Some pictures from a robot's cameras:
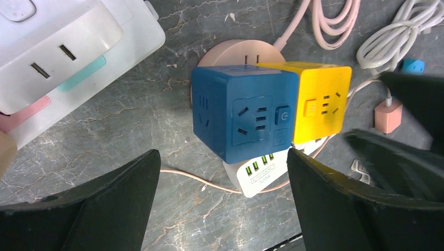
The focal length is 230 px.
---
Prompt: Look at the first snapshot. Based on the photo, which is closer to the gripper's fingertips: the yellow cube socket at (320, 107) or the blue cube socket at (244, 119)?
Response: the blue cube socket

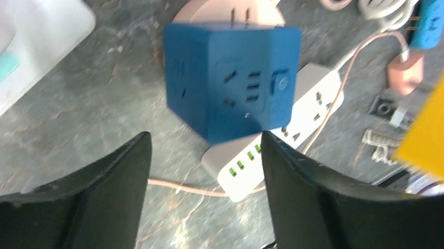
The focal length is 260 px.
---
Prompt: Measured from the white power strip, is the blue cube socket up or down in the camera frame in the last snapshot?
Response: up

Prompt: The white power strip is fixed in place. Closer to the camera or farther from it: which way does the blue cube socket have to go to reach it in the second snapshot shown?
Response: farther

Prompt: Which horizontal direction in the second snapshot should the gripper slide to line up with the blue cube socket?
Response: right

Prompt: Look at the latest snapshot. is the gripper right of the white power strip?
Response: no

